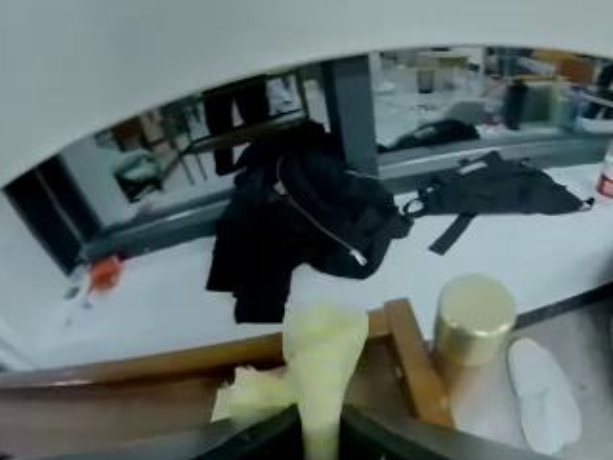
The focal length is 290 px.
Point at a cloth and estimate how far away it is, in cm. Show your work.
Pixel: (296, 209)
Edge pixels: (228, 291), (349, 171)
Span in pixels = √((349 − 228)² + (291 − 171)²) = 170 px
True span ≈ 35.4 cm
Depth = focal length × true span ÷ span in pixels = 290 × 35.4 ÷ 170 = 60.4 cm
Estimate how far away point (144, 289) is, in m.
0.653
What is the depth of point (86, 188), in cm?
83.4
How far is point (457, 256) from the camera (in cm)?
55.4
